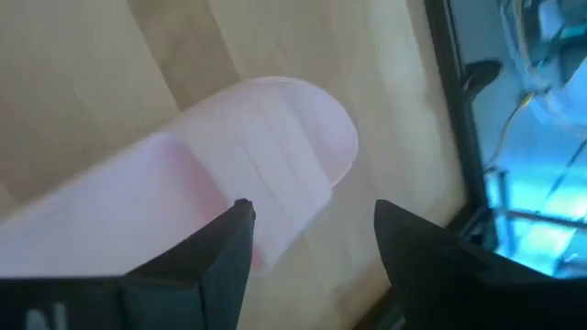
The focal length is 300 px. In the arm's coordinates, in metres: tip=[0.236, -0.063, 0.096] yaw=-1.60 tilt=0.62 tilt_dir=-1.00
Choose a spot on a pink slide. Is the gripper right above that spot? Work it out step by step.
Pink slide: at (260, 146)
Where the gripper would land: (221, 186)
Gap right in the picture ~ 0.010 m
Gap up in the picture ~ 0.027 m
Picture right, in the arm's axes = (cos(yaw), sin(yaw)) = (cos(-1.60), sin(-1.60)) = (-0.029, -1.000)
Picture up, in the arm's axes = (-sin(yaw), cos(yaw)) = (1.000, -0.029)
Move = gap right * picture right + gap up * picture up = 0.010 * (-0.029, -1.000) + 0.027 * (1.000, -0.029) = (0.027, -0.011) m
New position = tip + move = (0.236, -0.063) + (0.027, -0.011) = (0.263, -0.074) m
Distance to move = sqrt(0.027**2 + (-0.011)**2) = 0.029 m
Lined up (within 0.02 m)? 0.029 >= 0.02, so no
